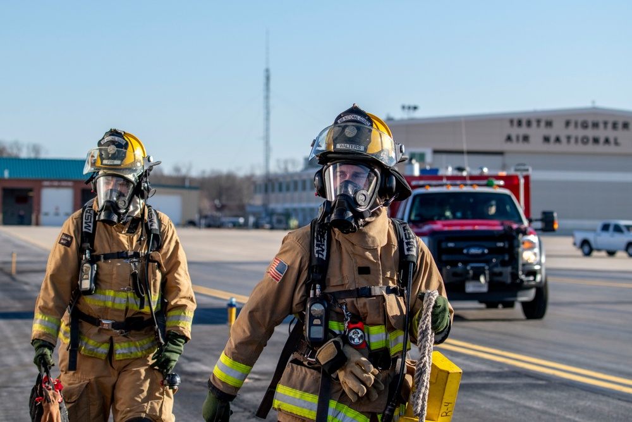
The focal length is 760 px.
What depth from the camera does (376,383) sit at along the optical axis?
321 centimetres

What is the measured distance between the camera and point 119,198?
4531 millimetres

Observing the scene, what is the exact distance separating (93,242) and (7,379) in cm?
419

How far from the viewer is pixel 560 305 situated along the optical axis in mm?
14500

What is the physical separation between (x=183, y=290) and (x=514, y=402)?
3.72m

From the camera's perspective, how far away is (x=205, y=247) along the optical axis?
38.9 m

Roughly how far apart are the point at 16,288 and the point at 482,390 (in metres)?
13.3

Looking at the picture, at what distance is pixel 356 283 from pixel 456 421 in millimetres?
3475

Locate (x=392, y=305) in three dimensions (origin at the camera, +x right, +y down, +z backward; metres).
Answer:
(0.33, 0.41, -3.27)

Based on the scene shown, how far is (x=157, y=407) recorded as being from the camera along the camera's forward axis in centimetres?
430

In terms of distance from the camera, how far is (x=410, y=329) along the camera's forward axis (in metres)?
3.43

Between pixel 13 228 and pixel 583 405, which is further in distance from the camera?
pixel 13 228

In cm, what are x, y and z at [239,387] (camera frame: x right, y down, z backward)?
(-33, 77, -329)

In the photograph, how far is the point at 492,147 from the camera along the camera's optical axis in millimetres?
66875

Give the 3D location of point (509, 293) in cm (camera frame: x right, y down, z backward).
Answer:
(297, 127, -1162)

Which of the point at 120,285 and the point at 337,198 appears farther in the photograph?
the point at 120,285

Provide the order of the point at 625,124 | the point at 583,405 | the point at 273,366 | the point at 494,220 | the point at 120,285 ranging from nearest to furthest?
the point at 120,285 → the point at 583,405 → the point at 273,366 → the point at 494,220 → the point at 625,124

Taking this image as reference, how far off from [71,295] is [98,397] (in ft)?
2.02

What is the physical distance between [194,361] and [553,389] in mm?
4024

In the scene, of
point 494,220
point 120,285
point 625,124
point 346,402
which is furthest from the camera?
point 625,124

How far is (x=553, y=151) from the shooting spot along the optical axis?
68.2 meters

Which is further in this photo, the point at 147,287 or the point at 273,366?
the point at 273,366

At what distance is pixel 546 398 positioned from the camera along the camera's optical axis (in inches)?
280
